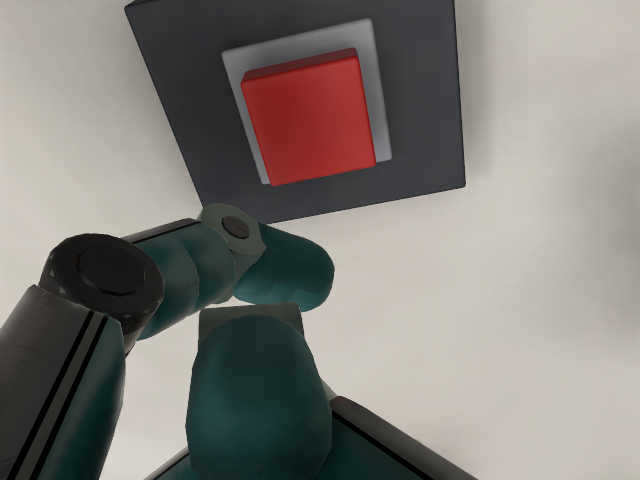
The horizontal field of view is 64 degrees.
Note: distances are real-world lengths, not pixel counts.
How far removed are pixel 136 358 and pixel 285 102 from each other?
10.19 inches

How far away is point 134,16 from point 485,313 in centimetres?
28.9

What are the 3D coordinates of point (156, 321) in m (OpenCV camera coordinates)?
(-0.028, 0.014, 0.087)

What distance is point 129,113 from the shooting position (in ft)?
0.928

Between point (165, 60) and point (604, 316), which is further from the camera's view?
point (604, 316)

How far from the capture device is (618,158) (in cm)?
30.0

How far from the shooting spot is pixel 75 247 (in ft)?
0.259

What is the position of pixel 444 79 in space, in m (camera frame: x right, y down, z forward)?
(0.059, -0.076, 0.243)

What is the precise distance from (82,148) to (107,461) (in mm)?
313

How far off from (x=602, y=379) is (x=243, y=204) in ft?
1.061

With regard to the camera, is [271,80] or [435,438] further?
[435,438]

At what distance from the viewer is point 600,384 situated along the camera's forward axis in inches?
16.17

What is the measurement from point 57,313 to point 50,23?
24.3cm

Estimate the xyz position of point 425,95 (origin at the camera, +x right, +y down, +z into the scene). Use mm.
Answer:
(51, -70, 248)

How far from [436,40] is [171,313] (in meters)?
0.195

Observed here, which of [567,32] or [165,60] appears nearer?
[165,60]

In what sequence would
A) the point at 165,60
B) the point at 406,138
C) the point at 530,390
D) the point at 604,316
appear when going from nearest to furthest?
1. the point at 165,60
2. the point at 406,138
3. the point at 604,316
4. the point at 530,390

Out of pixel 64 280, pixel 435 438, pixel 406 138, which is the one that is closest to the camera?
pixel 64 280

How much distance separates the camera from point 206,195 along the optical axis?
0.912 feet

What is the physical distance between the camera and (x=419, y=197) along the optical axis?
1.029ft

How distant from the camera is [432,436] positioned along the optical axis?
0.448 m

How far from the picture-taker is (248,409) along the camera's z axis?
0.185ft

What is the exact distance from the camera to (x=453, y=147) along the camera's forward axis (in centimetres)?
26.3
